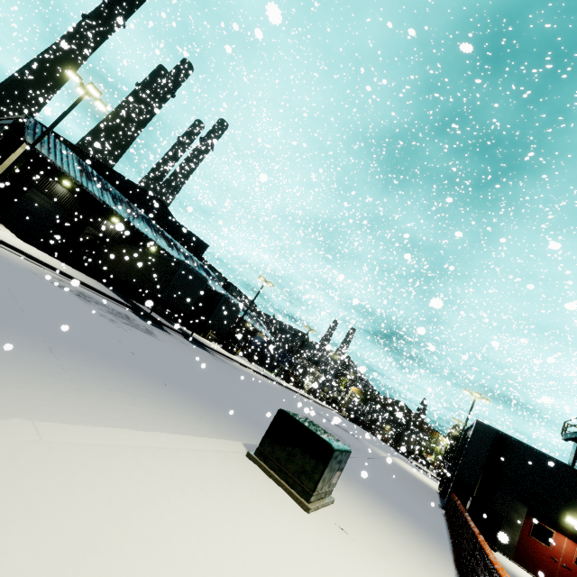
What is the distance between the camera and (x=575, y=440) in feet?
62.5

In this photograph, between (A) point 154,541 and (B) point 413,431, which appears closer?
(A) point 154,541

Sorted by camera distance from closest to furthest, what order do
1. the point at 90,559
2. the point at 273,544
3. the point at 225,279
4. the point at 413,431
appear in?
the point at 90,559 → the point at 273,544 → the point at 225,279 → the point at 413,431

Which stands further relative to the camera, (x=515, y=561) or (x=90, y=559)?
(x=515, y=561)

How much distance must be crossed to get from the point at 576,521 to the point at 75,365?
20.5m

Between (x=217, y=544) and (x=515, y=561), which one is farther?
(x=515, y=561)

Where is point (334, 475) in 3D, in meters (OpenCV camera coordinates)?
(0.88, 3.60, 5.56)

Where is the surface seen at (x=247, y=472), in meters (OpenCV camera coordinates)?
(-0.69, 3.09, 4.83)

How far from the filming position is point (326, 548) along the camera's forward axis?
3.96 meters

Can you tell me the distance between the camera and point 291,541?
3633mm

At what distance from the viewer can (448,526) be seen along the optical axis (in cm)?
1084

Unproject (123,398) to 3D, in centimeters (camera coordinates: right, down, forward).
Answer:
(-313, 209, 549)

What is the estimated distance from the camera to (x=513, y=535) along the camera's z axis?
44.3ft

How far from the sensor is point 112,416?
4582 mm

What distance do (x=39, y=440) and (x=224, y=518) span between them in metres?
2.07

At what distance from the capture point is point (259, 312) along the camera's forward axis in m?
65.9

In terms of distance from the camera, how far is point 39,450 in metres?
2.60

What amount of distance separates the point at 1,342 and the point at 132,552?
4526 mm

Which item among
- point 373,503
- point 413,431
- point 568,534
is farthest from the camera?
point 413,431

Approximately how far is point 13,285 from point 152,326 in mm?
10160

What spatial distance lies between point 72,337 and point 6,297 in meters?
1.85

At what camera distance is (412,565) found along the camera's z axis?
5250mm

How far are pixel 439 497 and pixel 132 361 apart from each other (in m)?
22.0
